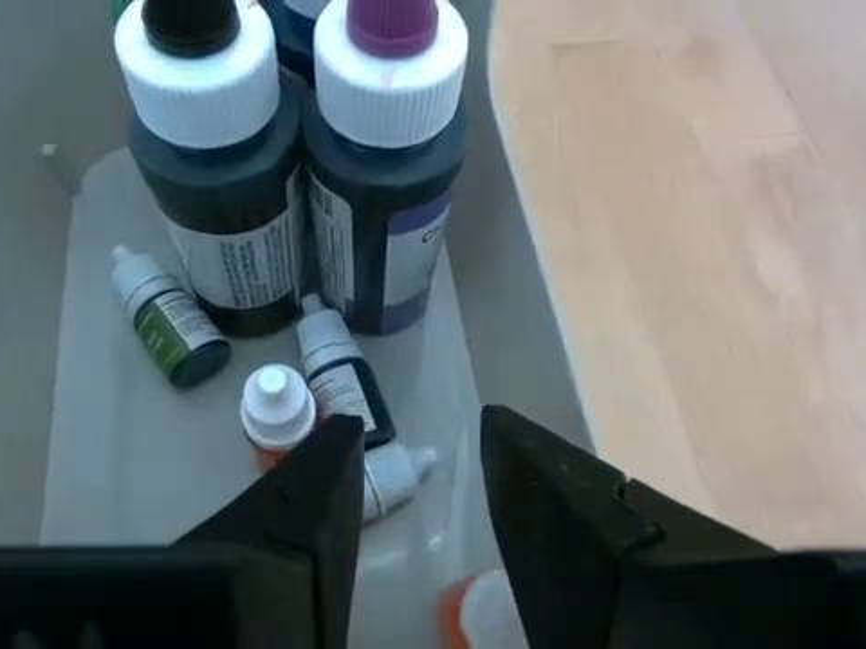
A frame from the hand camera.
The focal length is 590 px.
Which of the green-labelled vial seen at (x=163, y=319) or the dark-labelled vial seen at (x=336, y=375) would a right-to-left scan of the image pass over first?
the dark-labelled vial
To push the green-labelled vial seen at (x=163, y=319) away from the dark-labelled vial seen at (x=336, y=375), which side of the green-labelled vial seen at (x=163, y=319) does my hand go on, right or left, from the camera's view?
right
